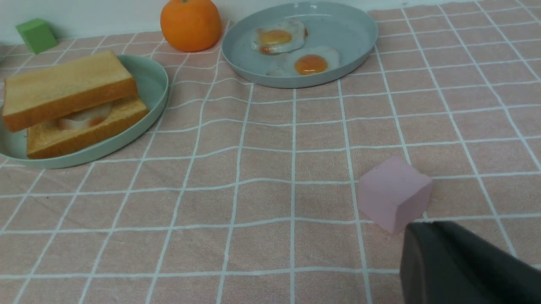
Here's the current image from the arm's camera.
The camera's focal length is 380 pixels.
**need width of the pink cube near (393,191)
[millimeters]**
About 49 mm

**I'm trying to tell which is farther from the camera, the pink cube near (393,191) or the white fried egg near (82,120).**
The white fried egg

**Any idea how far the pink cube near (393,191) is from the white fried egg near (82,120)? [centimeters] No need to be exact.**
About 30 cm

